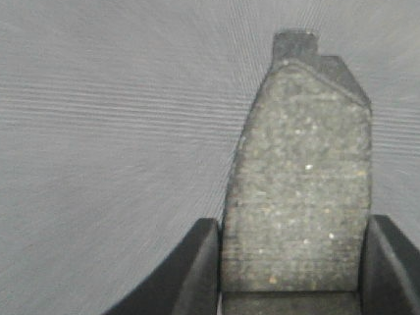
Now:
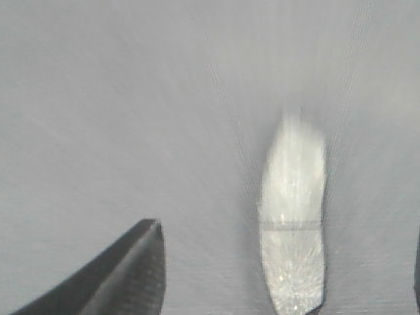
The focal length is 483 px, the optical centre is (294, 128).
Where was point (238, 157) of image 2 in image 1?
[223, 71]
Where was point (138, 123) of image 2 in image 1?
[88, 6]
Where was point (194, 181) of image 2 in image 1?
[160, 95]
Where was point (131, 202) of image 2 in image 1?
[68, 115]
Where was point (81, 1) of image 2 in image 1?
out of view
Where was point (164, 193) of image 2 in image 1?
[116, 108]
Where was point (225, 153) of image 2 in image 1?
[205, 63]
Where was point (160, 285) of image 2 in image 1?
on the gripper
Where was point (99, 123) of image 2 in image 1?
out of view
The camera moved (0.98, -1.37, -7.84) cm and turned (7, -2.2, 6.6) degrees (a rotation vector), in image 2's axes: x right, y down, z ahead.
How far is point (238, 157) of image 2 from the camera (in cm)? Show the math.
In image 1: (223, 71)
Lens distortion: small
Corrected for the turn = (223, 71) rotated by (-7, 2.2, -6.6) degrees = (240, 138)
Parallax in y = 138 - 157 = -19 px
Pixels from centre = 138 - 128 = 10 px
Depth = (focal length · move down - pixels from centre · move ahead) / parallax = (483 · (-1.37) - 10 · (-7.84)) / (-19) = (-661.71 - (-78.4)) / (-19) = -583.31 / (-19) = 30.7 cm
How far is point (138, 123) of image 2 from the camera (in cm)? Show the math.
In image 1: (88, 6)
Lens distortion: small
Corrected for the turn = (88, 6) rotated by (-7, 2.2, -6.6) degrees = (105, 91)
Parallax in x = 105 - 138 = -33 px
Pixels from centre = 105 - 294 = -189 px
Depth = (focal length · move right - pixels from centre · move ahead) / parallax = (483 · 0.98 - (-189) · (-7.84)) / (-33) = (473.34 - 1481.76) / (-33) = -1008.42 / (-33) = 30.6 cm
